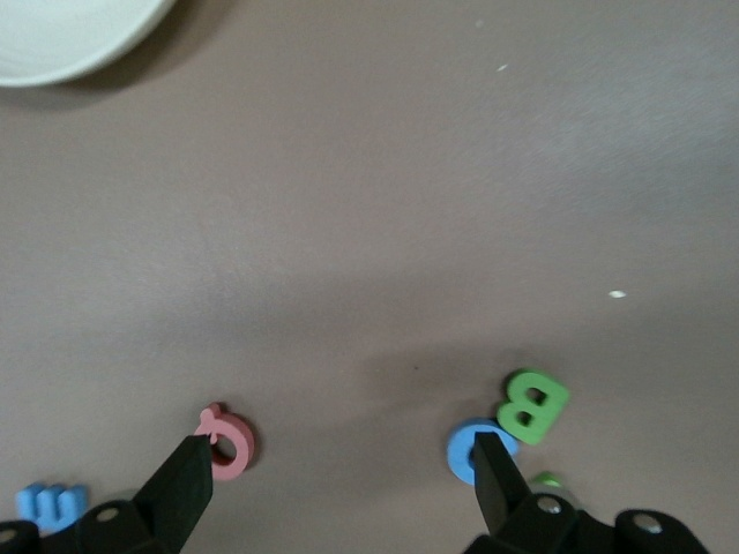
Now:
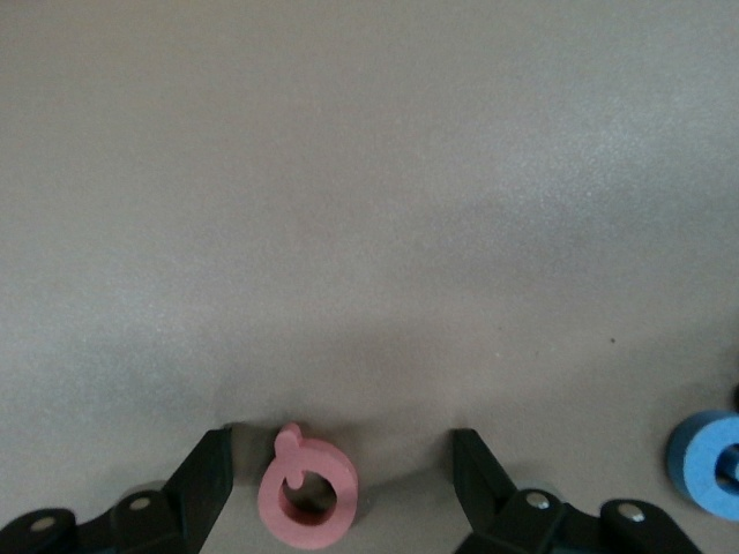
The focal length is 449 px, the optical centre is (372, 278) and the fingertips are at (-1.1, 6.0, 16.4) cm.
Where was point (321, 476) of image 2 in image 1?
[231, 437]
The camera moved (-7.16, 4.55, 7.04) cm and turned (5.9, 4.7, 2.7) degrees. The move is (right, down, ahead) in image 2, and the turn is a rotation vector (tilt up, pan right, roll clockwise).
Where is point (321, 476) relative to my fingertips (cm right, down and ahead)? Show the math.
Same point in image 1: (231, 437)
Lens distortion: small
With the camera's turn undone = (231, 437) rotated by (-5.9, -4.7, -2.7) degrees = (191, 505)
Parallax in x = 191 - 321 = -130 px
Pixels from centre = 191 - 372 = -181 px
Depth = (focal length · move right - pixels from centre · move ahead) / parallax = (449 · (-7.16) - (-181) · 7.04) / (-130) = (-3214.84 - (-1274.24)) / (-130) = -1940.6 / (-130) = 14.9 cm
Right of the camera = (x - centre x) · depth / focal length = (321 - 372) · 14.9 / 449 = -1.7 cm
Down from the camera = (y - centre y) · depth / focal length = (476 - 278) · 14.9 / 449 = 6.6 cm
Offset = (right, down, depth) - fingertips = (-1.7, 6.6, 14.9) - (-1.1, 6.0, 16.4) = (-0.6, 0.6, -1.5) cm
Is that point where the fingertips would close? yes
